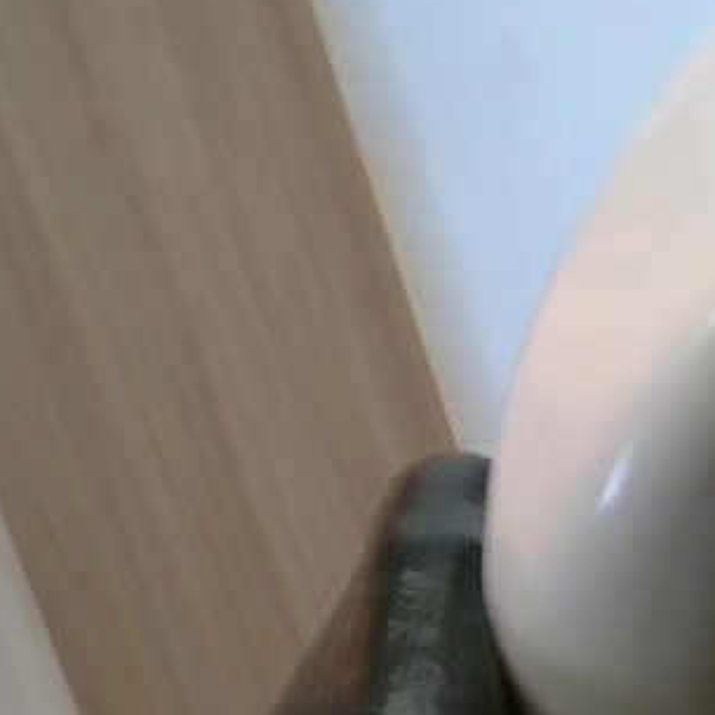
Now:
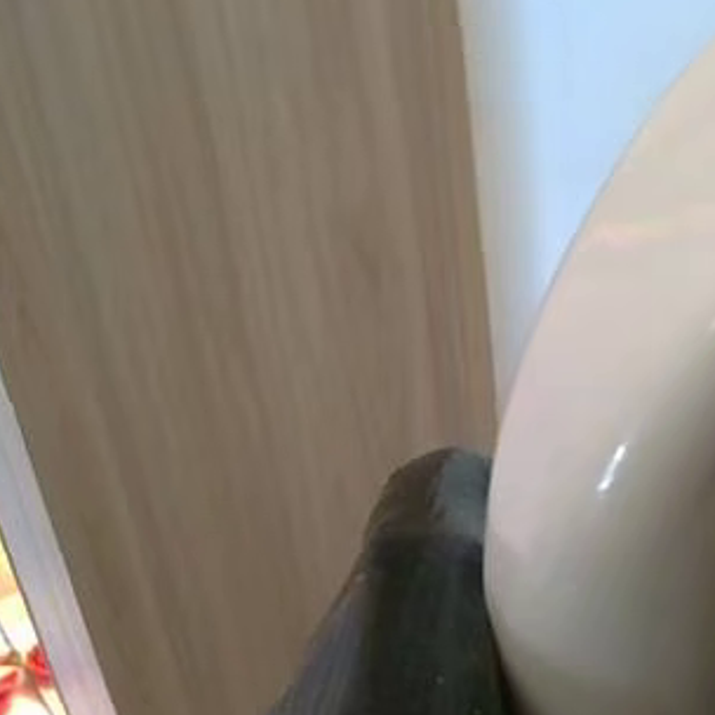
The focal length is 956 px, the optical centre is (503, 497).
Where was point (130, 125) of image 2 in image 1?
[245, 663]
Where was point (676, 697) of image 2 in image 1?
on the gripper
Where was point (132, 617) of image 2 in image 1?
out of view
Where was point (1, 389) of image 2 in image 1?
out of view
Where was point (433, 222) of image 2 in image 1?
hidden
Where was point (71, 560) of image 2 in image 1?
out of view
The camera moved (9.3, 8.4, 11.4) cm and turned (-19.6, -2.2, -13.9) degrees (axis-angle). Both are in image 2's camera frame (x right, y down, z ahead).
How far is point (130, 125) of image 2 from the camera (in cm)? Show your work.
Match in image 1: (245, 663)
Lens distortion: small
With the camera's turn undone = (245, 663) rotated by (19.6, 2.2, 13.9) degrees = (289, 273)
Parallax in x = 289 - 130 = 159 px
Pixels from centre = 289 - 503 = -214 px
Depth = (focal length * move right - pixels from centre * move ahead) / parallax = (956 * 9.3 - (-214) * 11.4) / 159 = (8890.8 - (-2439.6)) / 159 = 11330.4 / 159 = 71.3 cm
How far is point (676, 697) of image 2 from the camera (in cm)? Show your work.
Match in image 1: it moves with the camera, so can't triangulate
Depth: about 6.0 cm
